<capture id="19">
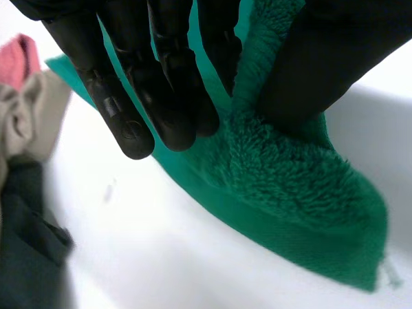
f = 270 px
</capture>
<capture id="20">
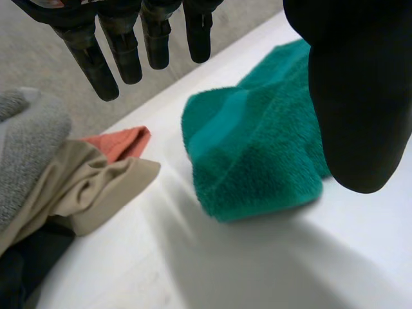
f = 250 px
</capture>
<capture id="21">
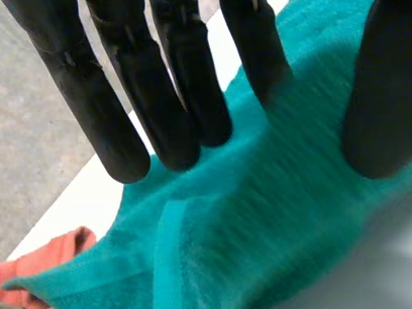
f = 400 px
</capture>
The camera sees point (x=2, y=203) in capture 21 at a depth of 25.6 inches.
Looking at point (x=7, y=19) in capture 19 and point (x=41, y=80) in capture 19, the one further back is point (x=7, y=19) in capture 19.
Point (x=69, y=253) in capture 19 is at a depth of 10.6 inches.
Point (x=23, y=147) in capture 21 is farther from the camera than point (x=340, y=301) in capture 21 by 19.5 inches.
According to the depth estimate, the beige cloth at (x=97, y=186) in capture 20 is 10.6 inches from the camera.
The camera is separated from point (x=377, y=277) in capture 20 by 4.7 inches.
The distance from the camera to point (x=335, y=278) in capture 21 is 6.8 inches.
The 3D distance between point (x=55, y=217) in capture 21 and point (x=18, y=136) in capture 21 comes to 5.8 inches.
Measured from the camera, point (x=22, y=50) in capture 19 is 15.5 inches away.
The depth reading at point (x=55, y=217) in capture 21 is 24.2 inches.
